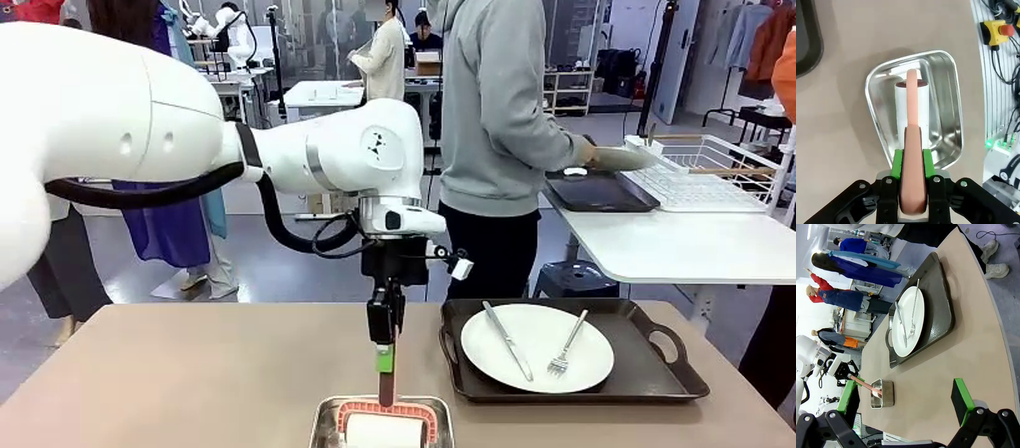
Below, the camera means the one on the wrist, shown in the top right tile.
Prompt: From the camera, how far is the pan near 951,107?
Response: Around 26.2 cm

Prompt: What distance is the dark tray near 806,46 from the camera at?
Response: Around 18.3 cm

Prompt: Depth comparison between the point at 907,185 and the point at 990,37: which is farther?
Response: The point at 990,37

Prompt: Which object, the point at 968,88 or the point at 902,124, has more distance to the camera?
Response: The point at 968,88

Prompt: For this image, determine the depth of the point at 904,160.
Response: Around 12.3 cm

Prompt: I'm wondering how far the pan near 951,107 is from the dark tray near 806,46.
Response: Around 23.0 cm

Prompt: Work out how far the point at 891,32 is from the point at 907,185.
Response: Around 20.7 cm

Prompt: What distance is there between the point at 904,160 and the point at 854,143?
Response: Around 15.0 cm

